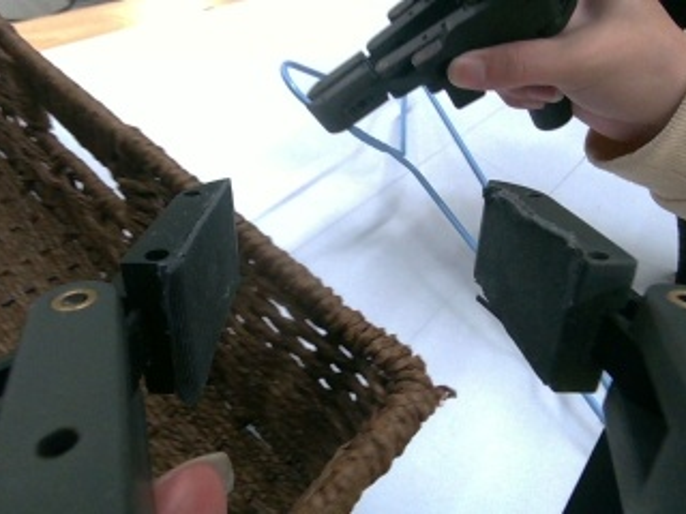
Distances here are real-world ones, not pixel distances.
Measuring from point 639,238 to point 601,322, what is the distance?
1.143ft

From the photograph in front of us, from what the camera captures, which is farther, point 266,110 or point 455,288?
point 266,110

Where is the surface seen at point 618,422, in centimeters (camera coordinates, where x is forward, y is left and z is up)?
(7.7, -4.5, -2.7)

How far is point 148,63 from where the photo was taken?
40.4cm

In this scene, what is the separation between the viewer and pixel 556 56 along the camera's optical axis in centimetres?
21.3

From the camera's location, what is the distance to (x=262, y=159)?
0.352m

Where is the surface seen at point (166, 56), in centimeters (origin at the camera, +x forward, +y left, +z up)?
(41.6, 16.1, 18.3)

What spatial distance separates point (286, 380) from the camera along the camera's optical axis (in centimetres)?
17.0

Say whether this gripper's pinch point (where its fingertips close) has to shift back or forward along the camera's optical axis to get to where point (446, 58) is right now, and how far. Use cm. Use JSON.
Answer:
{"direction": "forward", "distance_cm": 10.9}

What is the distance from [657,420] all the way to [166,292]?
0.077 m

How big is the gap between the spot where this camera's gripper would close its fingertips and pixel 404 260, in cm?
21.0

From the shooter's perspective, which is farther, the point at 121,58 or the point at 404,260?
the point at 121,58

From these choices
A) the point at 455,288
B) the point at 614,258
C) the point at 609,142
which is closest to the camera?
the point at 614,258

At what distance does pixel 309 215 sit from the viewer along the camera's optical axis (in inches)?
12.73

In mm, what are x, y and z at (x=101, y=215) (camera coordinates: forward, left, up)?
(223, 118, 21)

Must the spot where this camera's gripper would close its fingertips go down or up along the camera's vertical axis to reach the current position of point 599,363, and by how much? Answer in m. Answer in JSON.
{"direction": "down", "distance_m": 0.024}

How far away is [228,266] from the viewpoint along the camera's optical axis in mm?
106

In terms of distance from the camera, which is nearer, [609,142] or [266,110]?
[609,142]

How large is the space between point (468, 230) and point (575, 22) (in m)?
0.154

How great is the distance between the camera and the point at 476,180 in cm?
38.4

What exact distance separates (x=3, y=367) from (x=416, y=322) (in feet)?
0.776

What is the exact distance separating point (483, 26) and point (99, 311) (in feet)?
0.665

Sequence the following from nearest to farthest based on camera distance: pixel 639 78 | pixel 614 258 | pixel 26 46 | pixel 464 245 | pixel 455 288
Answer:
1. pixel 614 258
2. pixel 26 46
3. pixel 639 78
4. pixel 455 288
5. pixel 464 245

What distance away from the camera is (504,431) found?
0.249 meters

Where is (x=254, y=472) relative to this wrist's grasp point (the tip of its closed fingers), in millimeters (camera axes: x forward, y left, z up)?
(100, 41, -102)

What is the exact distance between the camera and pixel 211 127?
36.4 centimetres

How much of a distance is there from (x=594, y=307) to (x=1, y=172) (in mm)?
342
